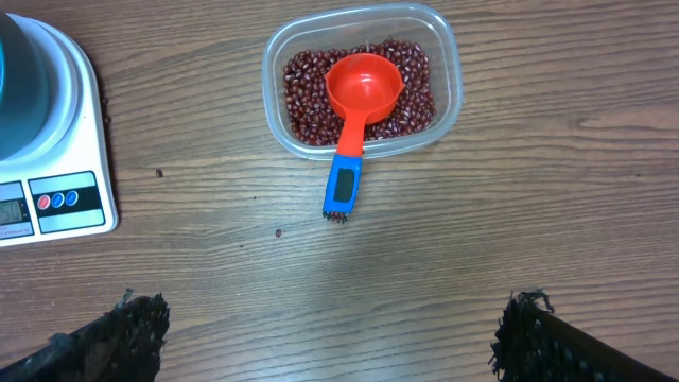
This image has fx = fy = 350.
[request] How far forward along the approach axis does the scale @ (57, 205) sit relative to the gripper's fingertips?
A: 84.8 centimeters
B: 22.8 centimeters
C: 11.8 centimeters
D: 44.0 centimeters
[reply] B
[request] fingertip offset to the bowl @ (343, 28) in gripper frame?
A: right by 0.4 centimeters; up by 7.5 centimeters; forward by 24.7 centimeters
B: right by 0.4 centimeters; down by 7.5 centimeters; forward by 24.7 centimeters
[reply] A
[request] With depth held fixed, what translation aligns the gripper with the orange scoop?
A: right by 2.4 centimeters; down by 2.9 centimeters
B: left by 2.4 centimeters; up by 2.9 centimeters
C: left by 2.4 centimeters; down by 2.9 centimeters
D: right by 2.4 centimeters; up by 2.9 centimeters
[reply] D
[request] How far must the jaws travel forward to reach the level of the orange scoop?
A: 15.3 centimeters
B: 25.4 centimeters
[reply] B
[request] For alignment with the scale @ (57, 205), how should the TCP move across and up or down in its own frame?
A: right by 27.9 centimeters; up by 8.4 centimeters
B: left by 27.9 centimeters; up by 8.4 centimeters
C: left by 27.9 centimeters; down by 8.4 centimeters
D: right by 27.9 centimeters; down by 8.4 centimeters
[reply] C
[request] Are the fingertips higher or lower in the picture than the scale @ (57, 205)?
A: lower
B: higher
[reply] A
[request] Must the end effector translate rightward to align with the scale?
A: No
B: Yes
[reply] A
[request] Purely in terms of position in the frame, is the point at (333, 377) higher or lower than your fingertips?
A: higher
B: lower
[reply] B
